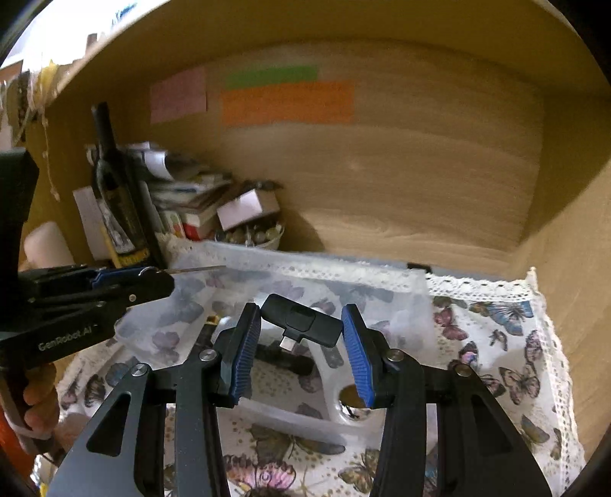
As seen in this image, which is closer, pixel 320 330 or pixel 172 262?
pixel 320 330

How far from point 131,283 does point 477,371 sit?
32.1 centimetres

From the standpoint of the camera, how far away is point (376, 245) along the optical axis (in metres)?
0.370

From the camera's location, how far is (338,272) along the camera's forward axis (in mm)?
316

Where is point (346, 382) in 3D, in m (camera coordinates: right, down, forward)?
(0.035, 0.099, 0.160)

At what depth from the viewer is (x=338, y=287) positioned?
0.299m

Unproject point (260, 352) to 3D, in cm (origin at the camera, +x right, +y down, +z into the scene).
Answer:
(-4.0, 10.0, 22.2)

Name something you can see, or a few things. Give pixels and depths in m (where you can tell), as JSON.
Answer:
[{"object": "butterfly-print cloth", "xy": [504, 344]}, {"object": "small black USB-C adapter", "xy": [302, 320], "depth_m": 0.116}]

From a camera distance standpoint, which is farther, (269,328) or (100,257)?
(100,257)

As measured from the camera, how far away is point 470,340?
210mm

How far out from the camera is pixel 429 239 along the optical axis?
0.336m

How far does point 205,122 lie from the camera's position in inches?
13.06

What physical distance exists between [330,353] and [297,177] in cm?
25.8

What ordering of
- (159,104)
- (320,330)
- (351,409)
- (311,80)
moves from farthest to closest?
1. (159,104)
2. (311,80)
3. (351,409)
4. (320,330)

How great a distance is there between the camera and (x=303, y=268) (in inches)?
12.89

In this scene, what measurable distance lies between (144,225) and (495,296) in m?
0.517

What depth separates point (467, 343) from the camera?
0.207 meters

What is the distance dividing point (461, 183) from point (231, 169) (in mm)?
368
